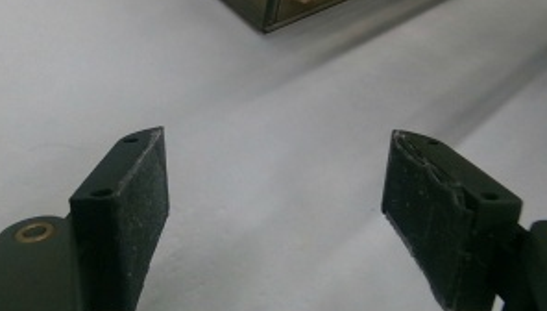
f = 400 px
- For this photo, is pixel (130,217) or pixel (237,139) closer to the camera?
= pixel (130,217)
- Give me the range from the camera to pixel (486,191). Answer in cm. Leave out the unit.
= 7.5
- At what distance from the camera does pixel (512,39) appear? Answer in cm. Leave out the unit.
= 24.4
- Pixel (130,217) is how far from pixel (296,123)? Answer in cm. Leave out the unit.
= 10.6
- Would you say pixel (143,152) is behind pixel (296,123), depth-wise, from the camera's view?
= Nope.
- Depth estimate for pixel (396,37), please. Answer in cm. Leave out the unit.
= 22.4
